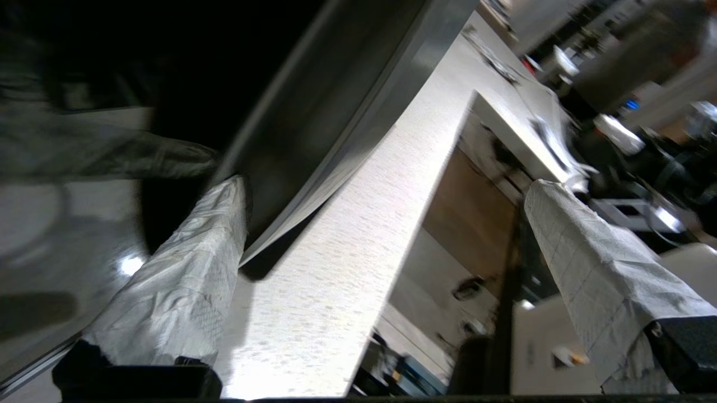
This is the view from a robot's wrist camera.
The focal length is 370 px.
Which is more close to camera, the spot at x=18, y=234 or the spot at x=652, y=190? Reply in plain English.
The spot at x=18, y=234.
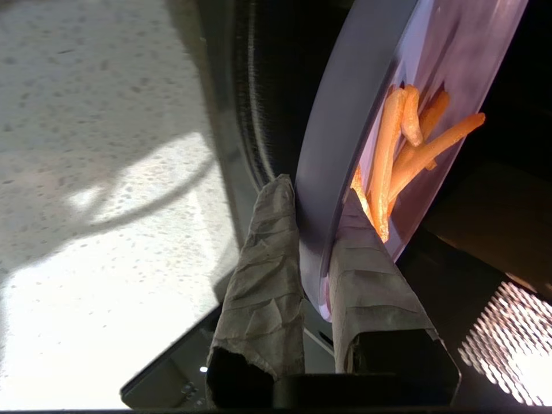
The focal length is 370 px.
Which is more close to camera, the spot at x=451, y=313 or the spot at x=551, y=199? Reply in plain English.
The spot at x=451, y=313.
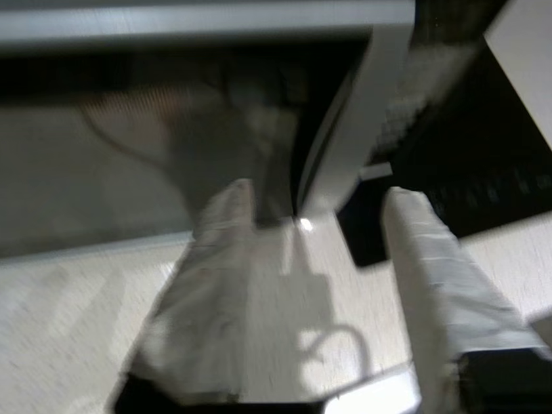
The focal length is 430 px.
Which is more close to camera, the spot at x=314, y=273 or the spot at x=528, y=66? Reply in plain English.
The spot at x=314, y=273.
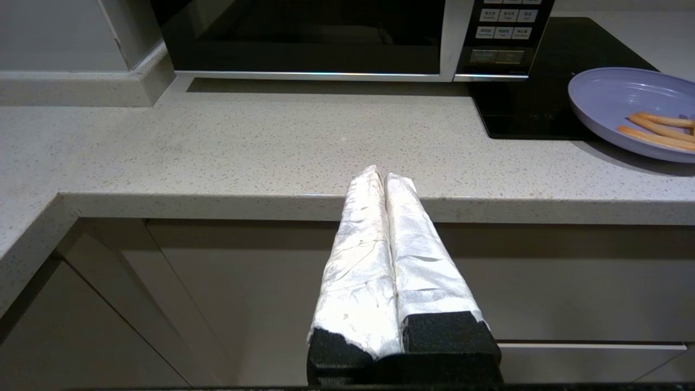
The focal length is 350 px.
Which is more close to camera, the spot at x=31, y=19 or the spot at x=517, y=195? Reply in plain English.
The spot at x=517, y=195.
